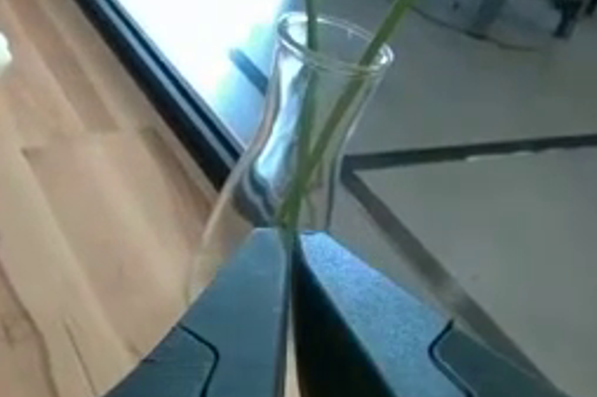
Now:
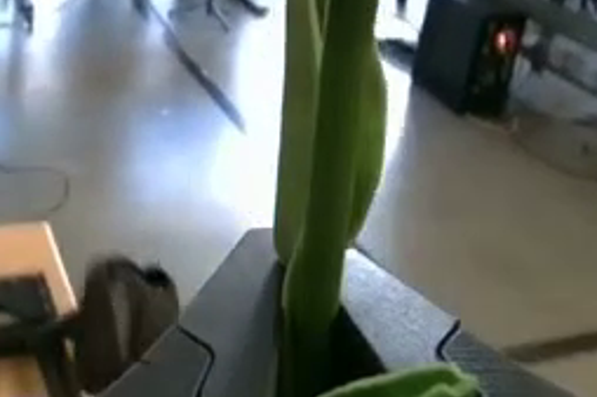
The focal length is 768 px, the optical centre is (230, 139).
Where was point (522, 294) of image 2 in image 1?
[394, 114]
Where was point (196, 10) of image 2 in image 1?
out of view
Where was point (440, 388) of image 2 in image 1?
on the gripper
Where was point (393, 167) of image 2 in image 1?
[283, 3]
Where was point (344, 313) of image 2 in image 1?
on the gripper
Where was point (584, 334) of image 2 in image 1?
[443, 148]
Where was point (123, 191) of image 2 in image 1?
out of view
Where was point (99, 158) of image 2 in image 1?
out of view
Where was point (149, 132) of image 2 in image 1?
out of view
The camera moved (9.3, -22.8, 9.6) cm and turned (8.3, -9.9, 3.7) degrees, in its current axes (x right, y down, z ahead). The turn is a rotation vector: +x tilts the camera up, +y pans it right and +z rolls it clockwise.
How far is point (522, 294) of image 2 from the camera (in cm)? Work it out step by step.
Same point in image 1: (394, 114)
Lens distortion: small
Without the rotation = (394, 114) rotated by (-8.3, 9.9, -3.7) degrees = (543, 212)
Parallax in y = 212 − 294 = -82 px
Pixels from centre = 212 − 139 = 73 px
Depth = (focal length × move down − pixels from centre × move ahead) / parallax = (768 × (-22.8) − 73 × 9.6) / (-82) = (-17510.4 − 700.8) / (-82) = -18211.2 / (-82) = 222.1 cm
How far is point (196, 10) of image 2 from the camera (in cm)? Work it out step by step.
Same point in image 1: out of view, so can't triangulate
Estimated depth ≈ 427.3 cm
